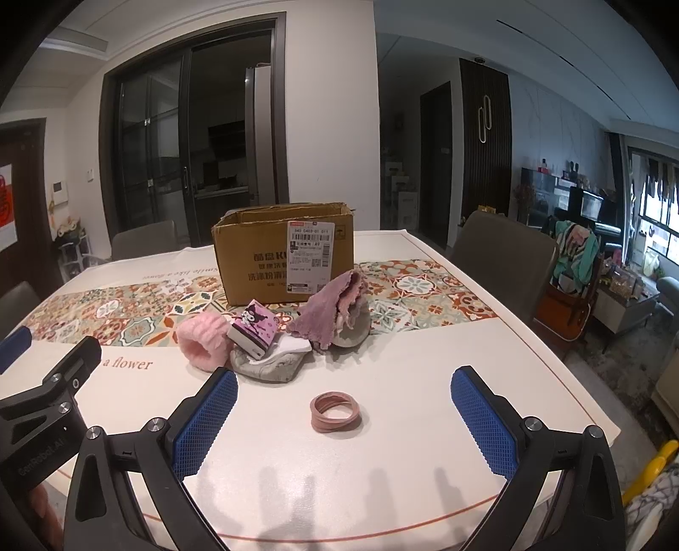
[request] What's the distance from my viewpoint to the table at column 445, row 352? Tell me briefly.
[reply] 327 mm, roughly.
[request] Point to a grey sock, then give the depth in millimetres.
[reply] column 268, row 368, 283 mm
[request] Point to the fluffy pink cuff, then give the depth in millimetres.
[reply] column 202, row 342, 268 mm
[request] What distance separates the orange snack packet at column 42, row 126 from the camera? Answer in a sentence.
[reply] I don't see any orange snack packet in this image.
